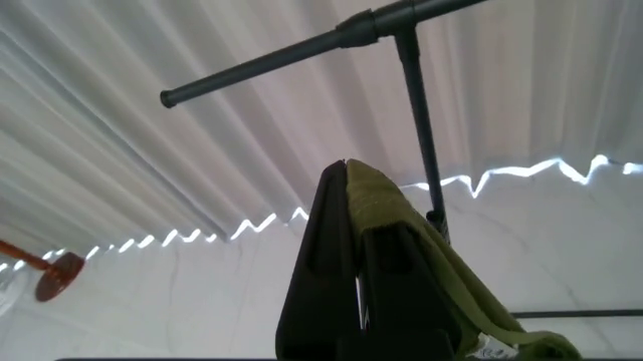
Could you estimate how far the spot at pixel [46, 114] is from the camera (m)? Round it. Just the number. 1.3
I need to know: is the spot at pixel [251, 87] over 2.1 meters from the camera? no
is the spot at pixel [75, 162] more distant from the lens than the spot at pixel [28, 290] no
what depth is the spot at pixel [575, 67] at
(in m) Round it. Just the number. 1.0
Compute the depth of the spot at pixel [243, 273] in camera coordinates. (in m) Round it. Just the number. 1.6
